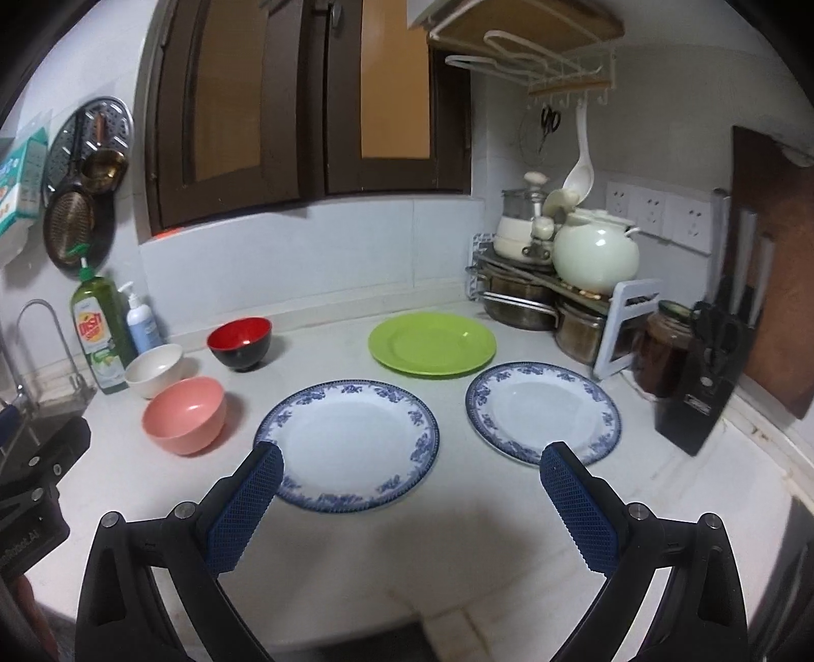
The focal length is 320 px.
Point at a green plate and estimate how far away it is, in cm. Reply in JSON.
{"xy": [416, 343], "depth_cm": 54.9}
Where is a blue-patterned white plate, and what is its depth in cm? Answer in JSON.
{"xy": [357, 444], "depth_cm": 34.3}
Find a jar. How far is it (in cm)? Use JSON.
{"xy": [662, 343], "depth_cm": 36.2}
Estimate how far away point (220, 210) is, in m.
0.468
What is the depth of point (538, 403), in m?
0.403
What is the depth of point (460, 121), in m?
0.594
